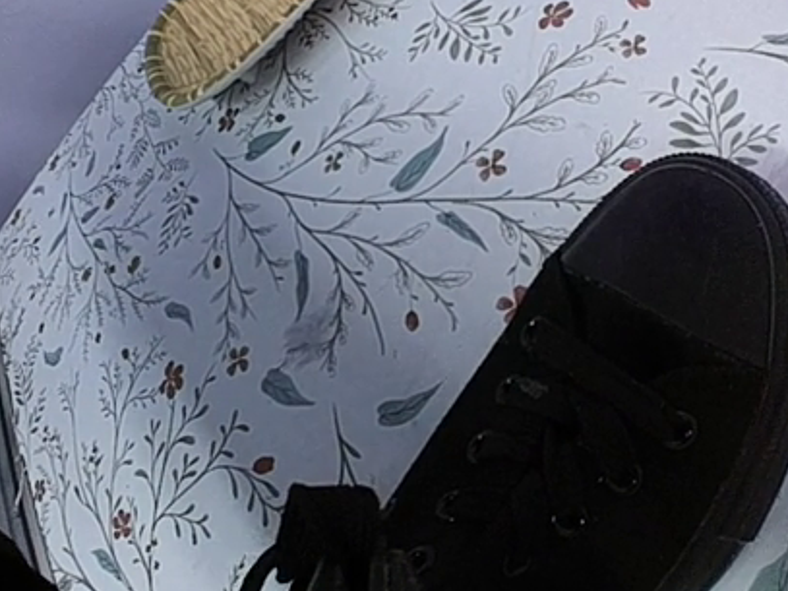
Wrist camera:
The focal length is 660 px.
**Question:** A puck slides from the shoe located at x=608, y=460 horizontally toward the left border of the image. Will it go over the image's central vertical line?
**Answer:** Yes

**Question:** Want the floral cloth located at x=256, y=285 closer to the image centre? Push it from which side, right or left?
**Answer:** Left

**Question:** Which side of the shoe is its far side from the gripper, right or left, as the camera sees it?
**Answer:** Right

